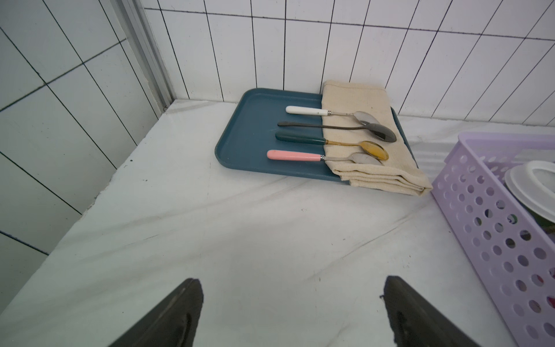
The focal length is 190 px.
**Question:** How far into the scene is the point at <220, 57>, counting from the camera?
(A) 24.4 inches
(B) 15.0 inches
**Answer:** B

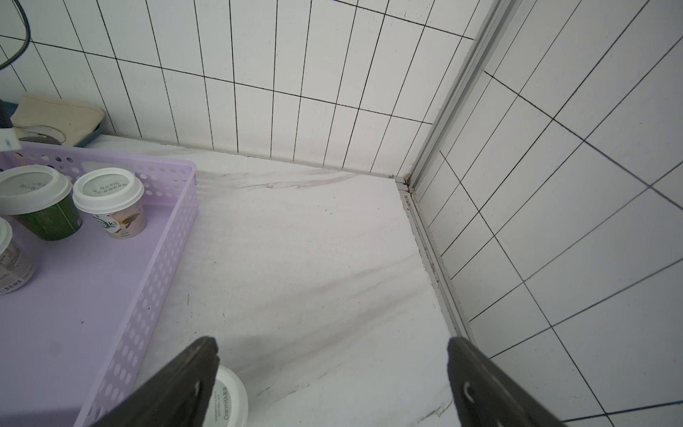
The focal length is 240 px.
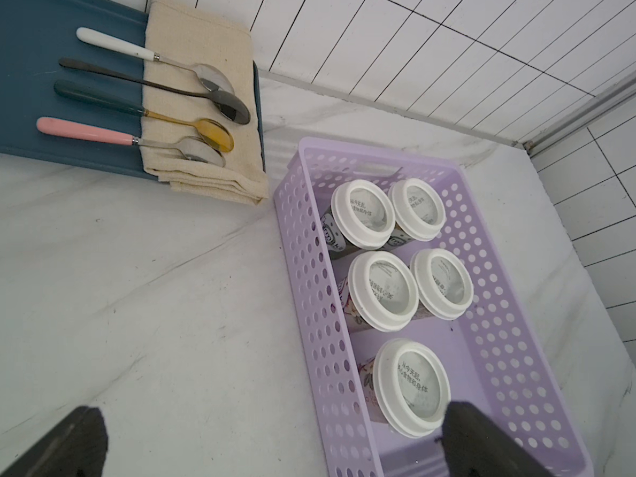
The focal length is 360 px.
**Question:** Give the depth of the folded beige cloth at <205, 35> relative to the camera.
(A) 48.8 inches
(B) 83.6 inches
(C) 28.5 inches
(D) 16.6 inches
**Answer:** D

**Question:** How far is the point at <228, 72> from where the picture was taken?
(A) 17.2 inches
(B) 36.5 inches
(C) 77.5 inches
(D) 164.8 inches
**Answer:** A

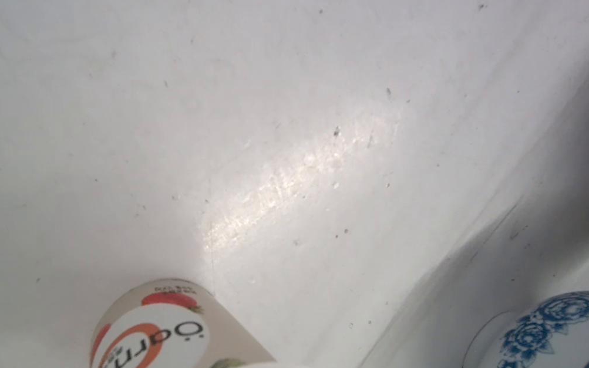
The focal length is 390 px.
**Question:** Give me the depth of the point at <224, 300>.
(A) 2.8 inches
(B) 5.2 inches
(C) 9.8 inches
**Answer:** B

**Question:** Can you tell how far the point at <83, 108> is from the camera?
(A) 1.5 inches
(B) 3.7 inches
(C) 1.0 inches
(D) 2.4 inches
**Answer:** B

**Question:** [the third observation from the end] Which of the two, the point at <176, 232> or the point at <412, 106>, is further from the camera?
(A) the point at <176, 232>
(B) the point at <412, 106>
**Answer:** B

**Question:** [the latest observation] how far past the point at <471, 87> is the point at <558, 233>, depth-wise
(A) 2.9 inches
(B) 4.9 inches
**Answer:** A

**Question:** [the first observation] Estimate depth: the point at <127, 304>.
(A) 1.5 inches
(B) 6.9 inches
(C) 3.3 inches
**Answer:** B

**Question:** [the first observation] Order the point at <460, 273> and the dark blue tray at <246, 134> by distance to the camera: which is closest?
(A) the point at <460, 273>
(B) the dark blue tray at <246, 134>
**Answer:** A

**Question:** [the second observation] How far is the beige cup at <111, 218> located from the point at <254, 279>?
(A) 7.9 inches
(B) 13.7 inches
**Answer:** A

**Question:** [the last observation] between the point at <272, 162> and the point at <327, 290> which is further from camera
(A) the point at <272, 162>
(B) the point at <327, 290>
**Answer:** B

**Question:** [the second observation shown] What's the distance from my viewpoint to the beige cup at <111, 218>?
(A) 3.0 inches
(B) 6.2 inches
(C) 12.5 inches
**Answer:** C

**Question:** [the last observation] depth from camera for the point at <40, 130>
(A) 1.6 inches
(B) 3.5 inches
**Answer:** B

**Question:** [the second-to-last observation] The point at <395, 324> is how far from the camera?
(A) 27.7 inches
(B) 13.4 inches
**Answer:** B

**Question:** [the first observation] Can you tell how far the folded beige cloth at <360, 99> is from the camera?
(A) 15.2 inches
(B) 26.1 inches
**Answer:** A

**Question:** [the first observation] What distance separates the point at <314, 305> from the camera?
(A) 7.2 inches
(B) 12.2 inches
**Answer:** A

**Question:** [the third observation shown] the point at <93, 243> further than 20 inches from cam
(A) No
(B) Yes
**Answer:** A

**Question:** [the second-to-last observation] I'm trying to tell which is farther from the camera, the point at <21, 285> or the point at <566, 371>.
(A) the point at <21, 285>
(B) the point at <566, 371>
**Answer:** B

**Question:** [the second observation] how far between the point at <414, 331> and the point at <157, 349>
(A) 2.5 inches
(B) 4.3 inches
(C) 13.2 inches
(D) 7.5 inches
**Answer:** C

